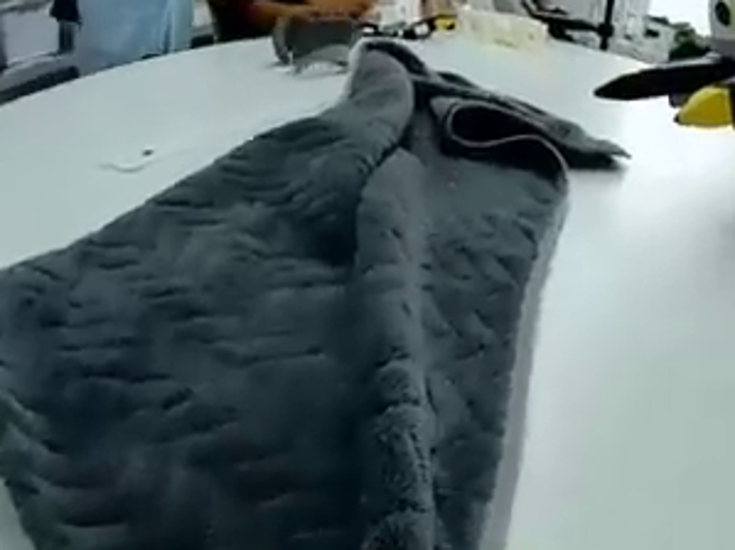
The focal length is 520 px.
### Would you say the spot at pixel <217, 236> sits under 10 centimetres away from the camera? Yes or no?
no

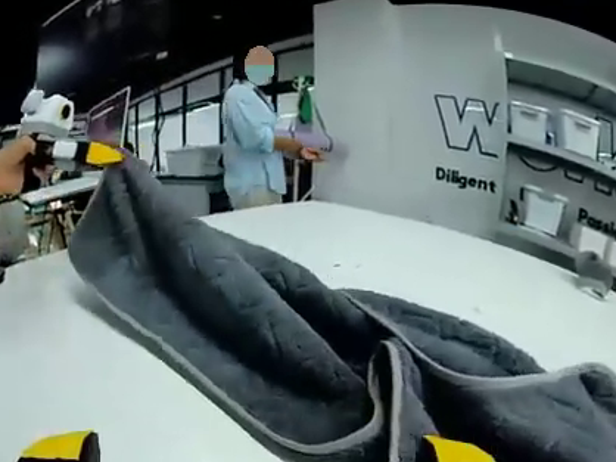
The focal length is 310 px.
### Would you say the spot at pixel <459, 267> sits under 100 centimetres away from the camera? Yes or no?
yes

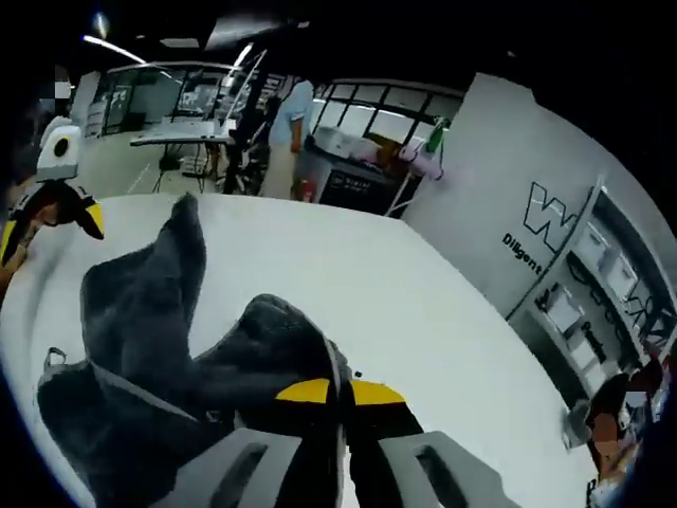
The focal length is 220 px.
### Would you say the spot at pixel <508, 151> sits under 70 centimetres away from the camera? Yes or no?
no

